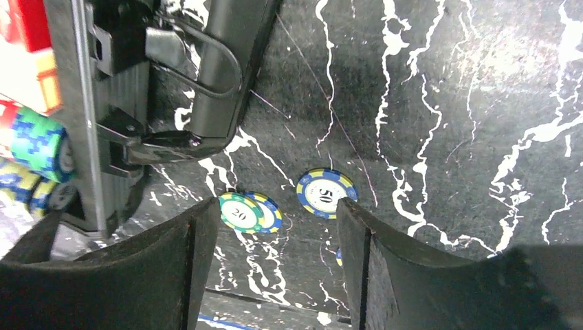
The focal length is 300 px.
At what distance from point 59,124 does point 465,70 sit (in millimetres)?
200

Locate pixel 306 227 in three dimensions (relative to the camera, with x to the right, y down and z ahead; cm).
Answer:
(1.1, 4.4, 22.1)

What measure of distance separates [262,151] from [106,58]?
0.097 metres

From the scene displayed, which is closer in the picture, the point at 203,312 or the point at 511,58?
the point at 511,58

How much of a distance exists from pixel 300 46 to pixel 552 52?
0.104m

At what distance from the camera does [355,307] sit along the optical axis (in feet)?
0.372

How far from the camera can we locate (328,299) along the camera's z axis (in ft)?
0.889

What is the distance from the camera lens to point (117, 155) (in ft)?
0.531

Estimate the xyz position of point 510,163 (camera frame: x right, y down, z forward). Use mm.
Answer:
(110, -2, 148)

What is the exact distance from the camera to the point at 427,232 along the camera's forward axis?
0.190 m

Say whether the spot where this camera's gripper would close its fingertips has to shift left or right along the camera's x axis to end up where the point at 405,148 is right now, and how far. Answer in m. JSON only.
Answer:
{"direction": "right", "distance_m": 0.069}

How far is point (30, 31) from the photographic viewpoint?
0.378 ft

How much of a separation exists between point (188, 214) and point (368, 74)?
104 mm

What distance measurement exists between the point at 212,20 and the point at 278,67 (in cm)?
4.1

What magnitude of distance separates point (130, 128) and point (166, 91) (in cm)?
4.3

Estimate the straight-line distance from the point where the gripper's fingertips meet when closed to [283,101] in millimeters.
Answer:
57

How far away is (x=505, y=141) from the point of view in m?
0.143

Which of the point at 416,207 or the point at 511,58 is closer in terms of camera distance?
the point at 511,58

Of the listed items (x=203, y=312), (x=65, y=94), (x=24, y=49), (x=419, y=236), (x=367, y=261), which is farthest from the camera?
(x=203, y=312)

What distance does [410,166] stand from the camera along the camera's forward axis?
6.54 inches

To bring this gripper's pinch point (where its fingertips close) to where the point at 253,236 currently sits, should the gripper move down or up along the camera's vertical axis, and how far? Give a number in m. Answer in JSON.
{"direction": "down", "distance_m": 0.040}

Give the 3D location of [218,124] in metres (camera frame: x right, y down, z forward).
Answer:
(-0.040, -0.024, 0.164)

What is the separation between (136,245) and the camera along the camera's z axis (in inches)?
3.35

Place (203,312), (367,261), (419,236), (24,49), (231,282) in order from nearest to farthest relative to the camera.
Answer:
(367,261) → (24,49) → (419,236) → (231,282) → (203,312)

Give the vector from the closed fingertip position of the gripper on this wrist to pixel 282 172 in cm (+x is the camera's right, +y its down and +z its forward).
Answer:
(0.2, -1.4, 4.8)

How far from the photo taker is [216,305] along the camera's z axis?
35.5 centimetres
